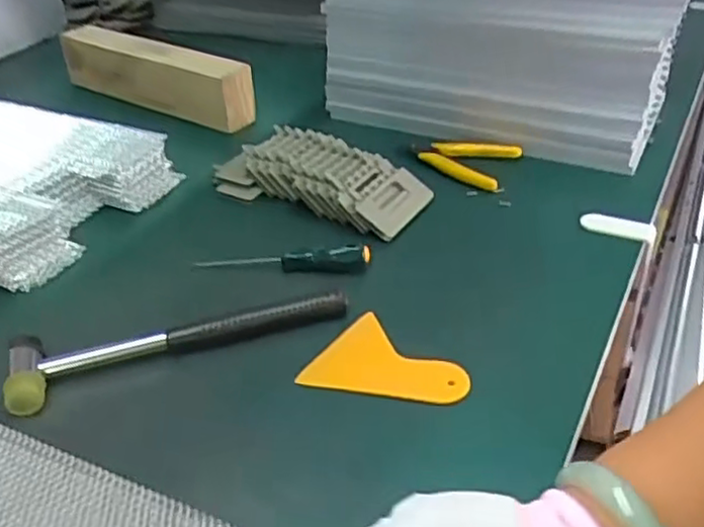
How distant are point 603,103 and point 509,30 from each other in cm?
11.1

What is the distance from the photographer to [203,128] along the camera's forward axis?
817mm

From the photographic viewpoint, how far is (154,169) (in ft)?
2.23

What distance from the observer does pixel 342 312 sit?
527 mm

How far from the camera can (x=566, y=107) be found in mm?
679

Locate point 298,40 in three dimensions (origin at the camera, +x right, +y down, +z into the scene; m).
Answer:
(-0.076, -0.320, 1.030)

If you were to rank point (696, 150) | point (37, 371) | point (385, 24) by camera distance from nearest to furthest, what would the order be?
point (37, 371) < point (385, 24) < point (696, 150)

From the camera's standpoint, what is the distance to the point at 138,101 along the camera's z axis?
0.87 meters

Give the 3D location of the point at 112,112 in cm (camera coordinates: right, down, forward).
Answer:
(-30.2, -19.0, 90.3)

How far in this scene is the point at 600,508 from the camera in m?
0.31

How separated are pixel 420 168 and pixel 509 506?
414mm

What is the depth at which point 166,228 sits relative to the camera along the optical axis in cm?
64.8

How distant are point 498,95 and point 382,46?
5.21 inches

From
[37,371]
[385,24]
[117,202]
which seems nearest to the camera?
[37,371]

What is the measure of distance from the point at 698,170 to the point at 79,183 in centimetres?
75.5

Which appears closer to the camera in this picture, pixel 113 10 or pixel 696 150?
pixel 696 150

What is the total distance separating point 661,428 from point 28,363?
0.39 metres

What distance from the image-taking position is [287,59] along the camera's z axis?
1049 millimetres

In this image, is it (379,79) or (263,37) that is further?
(263,37)

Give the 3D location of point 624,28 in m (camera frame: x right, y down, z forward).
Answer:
(0.241, -0.207, 0.631)

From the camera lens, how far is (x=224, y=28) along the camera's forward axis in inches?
43.87

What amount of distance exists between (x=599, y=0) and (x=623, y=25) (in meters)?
0.03

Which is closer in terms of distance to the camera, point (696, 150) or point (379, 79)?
point (379, 79)
